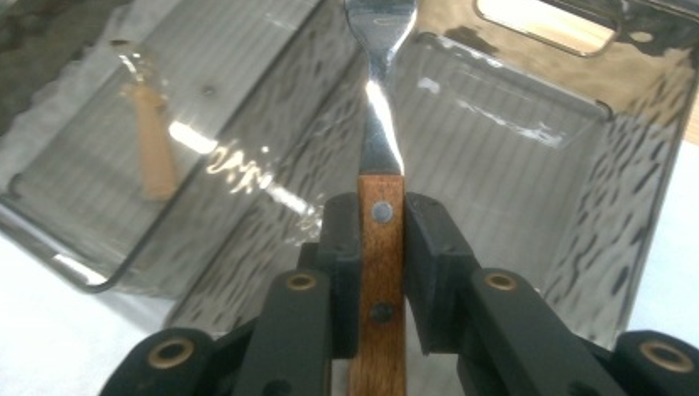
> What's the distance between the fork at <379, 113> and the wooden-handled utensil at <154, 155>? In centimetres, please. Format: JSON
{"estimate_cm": 20}
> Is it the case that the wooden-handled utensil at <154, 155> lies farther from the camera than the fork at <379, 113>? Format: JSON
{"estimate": true}
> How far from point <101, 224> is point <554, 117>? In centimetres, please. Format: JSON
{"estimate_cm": 31}
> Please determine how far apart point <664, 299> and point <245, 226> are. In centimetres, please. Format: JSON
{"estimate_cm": 25}
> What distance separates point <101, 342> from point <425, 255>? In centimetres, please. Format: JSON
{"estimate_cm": 22}
